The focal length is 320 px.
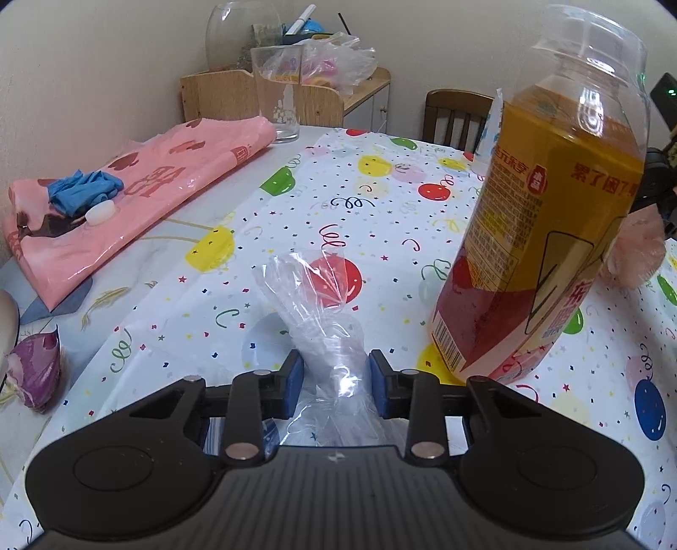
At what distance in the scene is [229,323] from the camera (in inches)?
7.26

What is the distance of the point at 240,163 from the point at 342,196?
145mm

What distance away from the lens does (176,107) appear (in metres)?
0.51

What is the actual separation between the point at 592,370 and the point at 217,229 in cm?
31.0

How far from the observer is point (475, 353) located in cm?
13.7

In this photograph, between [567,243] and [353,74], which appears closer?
[567,243]

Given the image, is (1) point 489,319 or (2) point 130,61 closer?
(1) point 489,319

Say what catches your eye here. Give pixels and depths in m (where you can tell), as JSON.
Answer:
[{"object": "crumpled clear plastic bag", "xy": [314, 291]}, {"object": "folded pink plastic bag", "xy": [127, 199], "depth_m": 0.277}, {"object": "glass", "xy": [276, 93]}, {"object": "blue glove", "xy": [82, 190], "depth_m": 0.259}, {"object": "balloon-print tablecloth", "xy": [381, 204], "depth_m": 0.290}]

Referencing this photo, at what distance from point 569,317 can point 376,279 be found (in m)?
0.13

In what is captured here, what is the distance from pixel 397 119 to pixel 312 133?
2.168 feet

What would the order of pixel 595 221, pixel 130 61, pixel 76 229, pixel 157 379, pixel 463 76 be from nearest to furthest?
pixel 595 221 → pixel 157 379 → pixel 76 229 → pixel 130 61 → pixel 463 76

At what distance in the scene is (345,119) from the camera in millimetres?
487

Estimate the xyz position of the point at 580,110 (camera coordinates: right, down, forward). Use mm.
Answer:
(76, -53, 65)

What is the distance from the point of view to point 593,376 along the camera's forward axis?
0.509ft

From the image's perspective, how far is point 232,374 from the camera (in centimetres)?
16.0

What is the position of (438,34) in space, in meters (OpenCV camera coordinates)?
(0.316, -0.764, 0.720)

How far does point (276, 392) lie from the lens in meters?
0.10

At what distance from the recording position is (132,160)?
369mm
